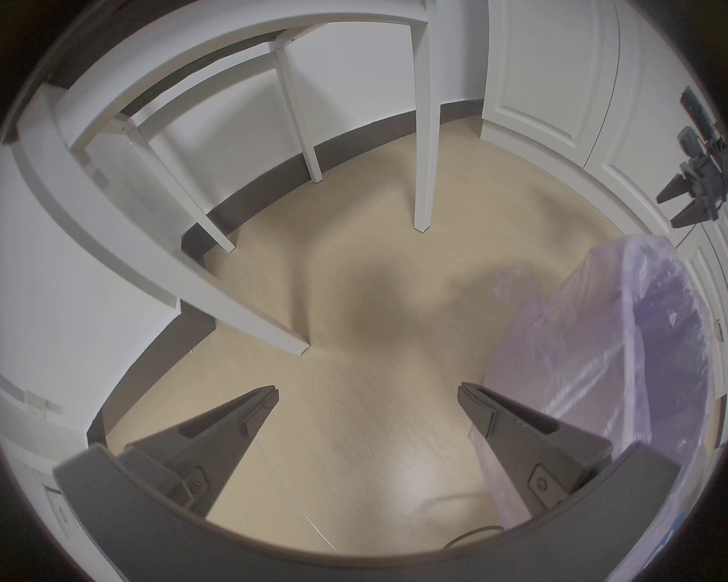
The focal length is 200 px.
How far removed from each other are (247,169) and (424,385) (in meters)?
0.631

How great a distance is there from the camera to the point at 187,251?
43.7cm

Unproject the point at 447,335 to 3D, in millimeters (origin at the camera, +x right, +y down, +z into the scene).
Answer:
(132, 68, 289)

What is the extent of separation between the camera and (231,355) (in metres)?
0.328

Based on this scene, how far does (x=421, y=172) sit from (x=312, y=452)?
46.5 centimetres

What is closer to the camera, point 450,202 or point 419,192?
point 419,192

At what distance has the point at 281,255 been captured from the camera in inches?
16.65

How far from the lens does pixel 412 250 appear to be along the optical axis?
37.2cm

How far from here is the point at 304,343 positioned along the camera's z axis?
297mm

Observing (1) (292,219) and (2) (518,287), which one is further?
(1) (292,219)

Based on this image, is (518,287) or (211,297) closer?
(211,297)

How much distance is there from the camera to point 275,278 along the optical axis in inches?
15.57

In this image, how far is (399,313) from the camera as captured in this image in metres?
0.318

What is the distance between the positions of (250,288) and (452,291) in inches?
16.07

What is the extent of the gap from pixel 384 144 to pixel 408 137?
0.115 meters

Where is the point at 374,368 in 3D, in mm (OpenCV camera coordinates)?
(17, 116, 283)

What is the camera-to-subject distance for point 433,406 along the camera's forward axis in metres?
0.244

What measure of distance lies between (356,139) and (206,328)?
2.258 feet

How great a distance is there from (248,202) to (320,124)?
0.307 metres

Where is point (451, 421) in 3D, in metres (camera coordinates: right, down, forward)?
(0.124, 0.182, 0.229)

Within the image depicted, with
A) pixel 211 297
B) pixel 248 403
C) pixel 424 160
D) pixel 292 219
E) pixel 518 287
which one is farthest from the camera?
pixel 292 219

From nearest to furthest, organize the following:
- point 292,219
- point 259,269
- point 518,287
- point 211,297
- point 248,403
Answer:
point 248,403 → point 211,297 → point 518,287 → point 259,269 → point 292,219

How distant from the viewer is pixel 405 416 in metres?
0.244
